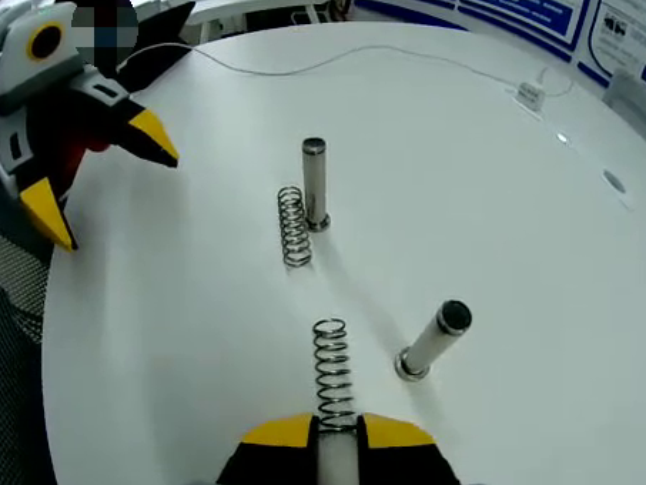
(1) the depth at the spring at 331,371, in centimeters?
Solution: It's about 13.6 centimeters away.
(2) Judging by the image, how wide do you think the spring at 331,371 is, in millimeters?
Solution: Close to 16 millimeters.
